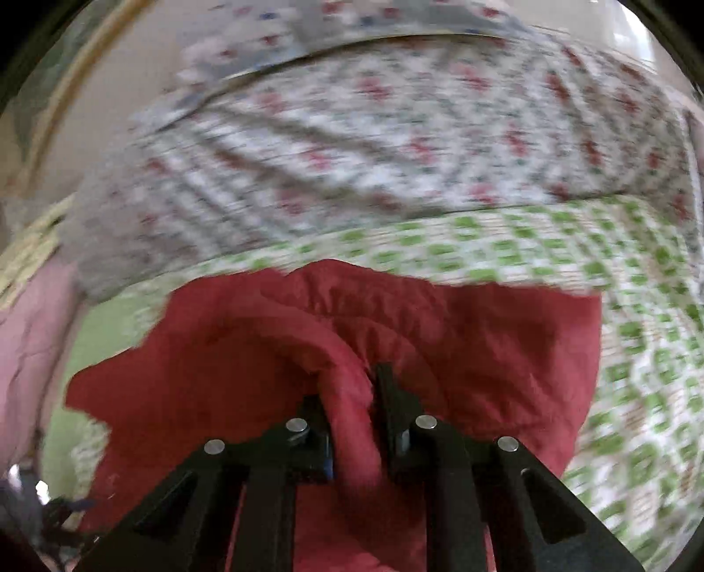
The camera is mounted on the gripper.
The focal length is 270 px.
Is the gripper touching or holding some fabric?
Yes, the gripper's black fingers are pinching a fold of fabric.
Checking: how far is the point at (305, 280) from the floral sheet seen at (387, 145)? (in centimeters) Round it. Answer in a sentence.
The distance of the point at (305, 280) from the floral sheet seen at (387, 145) is about 24 cm.
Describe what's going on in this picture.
Two black gripper fingers are pinching a fold of a red cloth item, which is bunched up in the middle of the view. It lies over a green and white patterned cloth, with a pale fabric printed with reddish flowers behind it. Some pink fabric is also visible at the left edge.
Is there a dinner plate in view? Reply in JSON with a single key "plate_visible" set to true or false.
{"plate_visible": false}
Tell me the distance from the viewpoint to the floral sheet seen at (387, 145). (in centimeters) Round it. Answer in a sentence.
From the look of it, the floral sheet seen at (387, 145) is 32 cm from the camera.
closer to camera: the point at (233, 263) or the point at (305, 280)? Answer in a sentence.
Checking the point at (233, 263) against the point at (305, 280), the one with less depth is the point at (305, 280).
